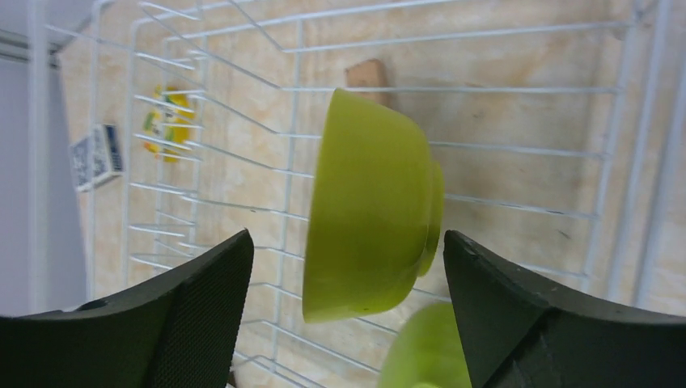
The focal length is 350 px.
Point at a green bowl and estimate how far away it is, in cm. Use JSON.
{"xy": [367, 203], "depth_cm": 12.5}
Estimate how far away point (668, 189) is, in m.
0.170
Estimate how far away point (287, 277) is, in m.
0.299
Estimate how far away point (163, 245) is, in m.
0.392
